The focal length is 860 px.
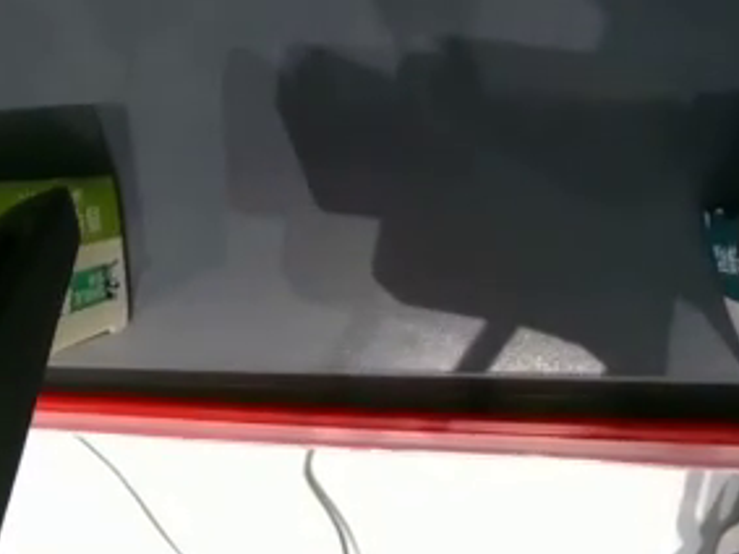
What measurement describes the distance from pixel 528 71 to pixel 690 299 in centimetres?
5.4

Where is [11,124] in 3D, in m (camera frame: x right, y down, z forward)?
(-0.088, -0.037, 0.205)

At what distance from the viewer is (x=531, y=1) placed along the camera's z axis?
165 millimetres

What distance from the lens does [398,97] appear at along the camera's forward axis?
175 mm

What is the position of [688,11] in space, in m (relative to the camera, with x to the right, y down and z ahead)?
(0.059, -0.049, 0.157)

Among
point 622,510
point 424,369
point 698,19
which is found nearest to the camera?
point 698,19

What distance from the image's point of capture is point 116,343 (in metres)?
0.204

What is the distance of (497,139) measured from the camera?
6.73 inches

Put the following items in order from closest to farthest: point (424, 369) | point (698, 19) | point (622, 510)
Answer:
point (698, 19) → point (424, 369) → point (622, 510)

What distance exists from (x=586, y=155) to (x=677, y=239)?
0.024 m

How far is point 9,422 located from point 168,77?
0.105 metres

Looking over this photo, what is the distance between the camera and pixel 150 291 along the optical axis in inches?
7.79

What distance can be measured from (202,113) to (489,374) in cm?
8.5

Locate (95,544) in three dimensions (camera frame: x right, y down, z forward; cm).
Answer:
(-41.5, 40.5, 127.4)

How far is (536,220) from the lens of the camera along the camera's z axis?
0.171m

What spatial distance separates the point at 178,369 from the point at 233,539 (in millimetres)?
1081

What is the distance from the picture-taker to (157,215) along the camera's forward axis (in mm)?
195

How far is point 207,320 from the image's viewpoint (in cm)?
19.4

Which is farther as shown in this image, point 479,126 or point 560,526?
point 560,526

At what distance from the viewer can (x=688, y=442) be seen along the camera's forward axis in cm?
17.0

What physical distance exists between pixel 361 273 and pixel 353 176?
0.021m

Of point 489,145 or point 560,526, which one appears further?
point 560,526
